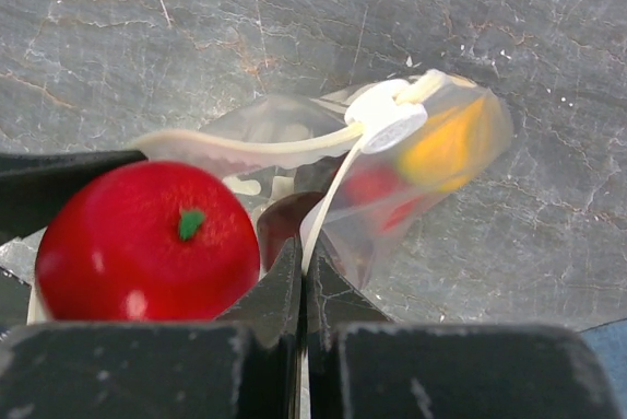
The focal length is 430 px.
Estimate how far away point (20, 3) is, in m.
0.369
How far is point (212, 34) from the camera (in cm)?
35.5
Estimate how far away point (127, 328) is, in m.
0.035
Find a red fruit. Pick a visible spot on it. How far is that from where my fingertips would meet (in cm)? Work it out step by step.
Where the fingertips would meet: at (304, 243), depth ≈ 14.9 cm
Red fruit: at (153, 242), depth ≈ 13.5 cm
Ahead = object depth - fingertip depth = 13.5 - 14.9 = -1.4 cm
Right of the fingertips ≈ -4.8 cm
Down from the fingertips ≈ -0.2 cm
Distance = sqrt(ahead^2 + right^2 + down^2) = sqrt((-1.4)^2 + (-4.8)^2 + (-0.2)^2) = 5.0 cm
